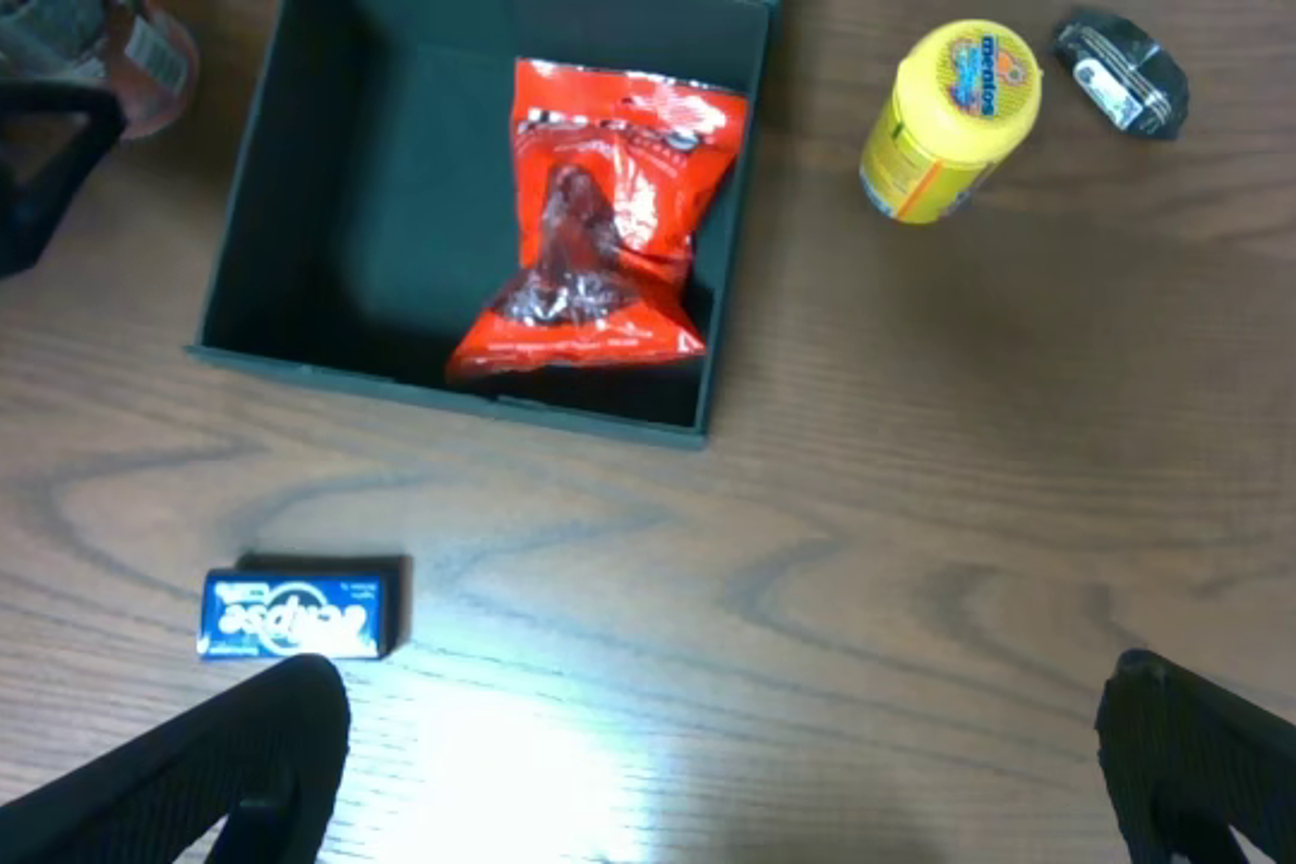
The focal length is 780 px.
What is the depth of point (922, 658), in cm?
36.7
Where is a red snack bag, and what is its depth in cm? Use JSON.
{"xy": [625, 135], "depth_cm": 34.3}
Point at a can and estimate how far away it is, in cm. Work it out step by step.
Position in the image: (961, 109)
Endpoints: (899, 73), (995, 170)
Apparent size = sqrt((995 - 899)**2 + (170 - 73)**2) = 136 px
Physical size ~ 5.5 cm
Depth = focal length * physical size / apparent size = 780 * 5.5 / 136 = 31.5 cm
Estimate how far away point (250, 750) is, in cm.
7.7
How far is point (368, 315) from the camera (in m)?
0.371
